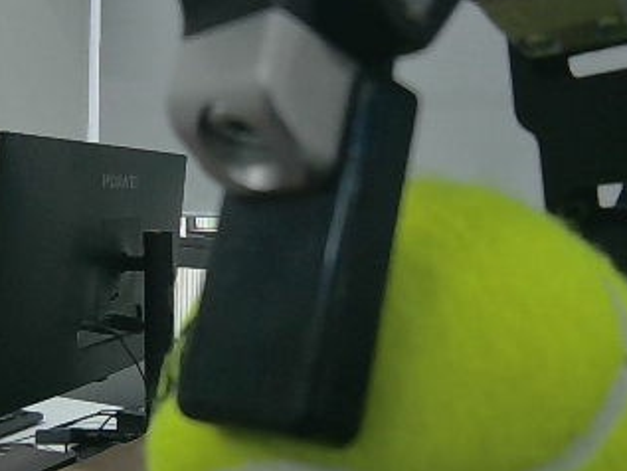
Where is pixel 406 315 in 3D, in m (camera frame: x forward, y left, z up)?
(0.095, -0.010, -0.008)

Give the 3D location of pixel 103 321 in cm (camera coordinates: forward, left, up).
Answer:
(120.2, 27.7, -11.4)

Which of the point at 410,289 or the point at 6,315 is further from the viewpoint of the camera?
the point at 6,315

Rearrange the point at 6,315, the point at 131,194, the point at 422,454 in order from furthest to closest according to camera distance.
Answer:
1. the point at 131,194
2. the point at 6,315
3. the point at 422,454

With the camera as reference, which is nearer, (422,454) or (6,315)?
(422,454)

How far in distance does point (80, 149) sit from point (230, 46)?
1.067 meters

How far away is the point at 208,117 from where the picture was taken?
9.4cm

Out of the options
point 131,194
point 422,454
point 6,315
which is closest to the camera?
point 422,454

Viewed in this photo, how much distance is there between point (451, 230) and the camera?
10.1cm

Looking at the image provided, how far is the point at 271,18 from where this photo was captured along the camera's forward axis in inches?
3.52

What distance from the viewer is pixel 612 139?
6.16 inches

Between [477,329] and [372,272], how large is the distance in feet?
0.040

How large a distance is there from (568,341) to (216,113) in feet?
0.140

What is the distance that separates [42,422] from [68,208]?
0.484 metres

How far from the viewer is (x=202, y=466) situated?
0.098 m

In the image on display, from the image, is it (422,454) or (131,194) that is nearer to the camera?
(422,454)

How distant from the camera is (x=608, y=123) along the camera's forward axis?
6.16 inches

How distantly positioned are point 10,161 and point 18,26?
1723 millimetres

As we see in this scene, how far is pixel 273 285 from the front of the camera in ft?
0.308

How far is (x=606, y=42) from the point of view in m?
0.150

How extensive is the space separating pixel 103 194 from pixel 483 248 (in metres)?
1.121

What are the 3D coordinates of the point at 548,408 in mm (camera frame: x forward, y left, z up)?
(92, -23, -17)

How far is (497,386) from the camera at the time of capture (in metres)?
0.091
